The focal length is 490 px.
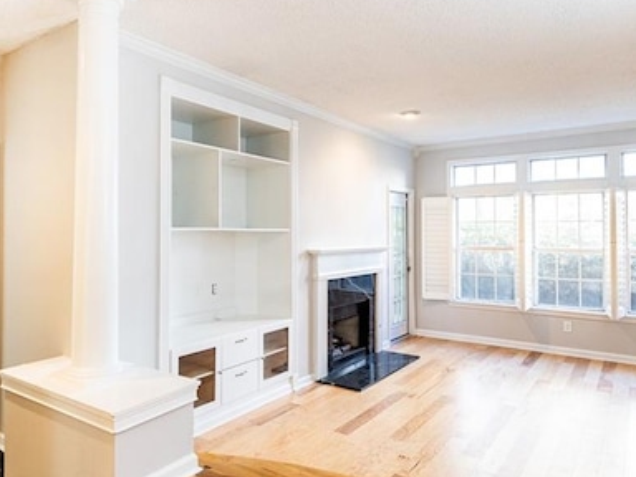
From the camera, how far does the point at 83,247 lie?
2264mm

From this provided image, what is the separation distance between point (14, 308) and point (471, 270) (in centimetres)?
537

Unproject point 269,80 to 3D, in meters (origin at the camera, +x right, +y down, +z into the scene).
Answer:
(-0.39, -1.23, 3.76)

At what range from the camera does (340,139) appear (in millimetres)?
5153

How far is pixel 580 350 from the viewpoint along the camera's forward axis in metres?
5.92

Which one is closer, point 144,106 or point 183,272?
point 144,106

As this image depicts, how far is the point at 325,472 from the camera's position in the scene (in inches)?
110

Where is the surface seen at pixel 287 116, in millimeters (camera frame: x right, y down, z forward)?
(-285, -1082, 4313)

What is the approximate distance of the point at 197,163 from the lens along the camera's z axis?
3672 mm

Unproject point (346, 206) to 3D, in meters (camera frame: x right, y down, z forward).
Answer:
(0.28, -0.35, 5.25)

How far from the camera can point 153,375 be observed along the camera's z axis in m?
2.38

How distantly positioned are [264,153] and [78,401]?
2.85 m

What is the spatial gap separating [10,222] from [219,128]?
5.48 ft

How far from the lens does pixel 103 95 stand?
2.26m

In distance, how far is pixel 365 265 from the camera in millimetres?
5484

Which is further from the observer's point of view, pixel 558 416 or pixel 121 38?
pixel 558 416

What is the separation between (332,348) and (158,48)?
10.6ft

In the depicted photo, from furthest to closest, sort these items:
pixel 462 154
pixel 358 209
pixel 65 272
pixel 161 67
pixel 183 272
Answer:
1. pixel 462 154
2. pixel 358 209
3. pixel 183 272
4. pixel 161 67
5. pixel 65 272

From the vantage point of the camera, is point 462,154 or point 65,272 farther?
point 462,154

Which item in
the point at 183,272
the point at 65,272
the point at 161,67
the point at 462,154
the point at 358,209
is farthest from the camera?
the point at 462,154

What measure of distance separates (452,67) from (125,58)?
226 centimetres

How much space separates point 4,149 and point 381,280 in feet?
13.5

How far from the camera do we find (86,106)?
225cm
